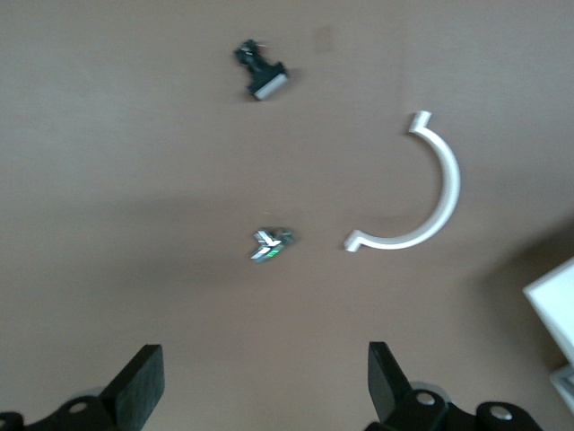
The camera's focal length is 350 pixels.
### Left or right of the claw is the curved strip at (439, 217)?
right

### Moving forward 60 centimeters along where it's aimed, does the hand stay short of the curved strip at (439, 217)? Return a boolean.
false

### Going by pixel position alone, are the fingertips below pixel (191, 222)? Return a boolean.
true

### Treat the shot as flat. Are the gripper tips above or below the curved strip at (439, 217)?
below

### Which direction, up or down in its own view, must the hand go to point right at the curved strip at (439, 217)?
up

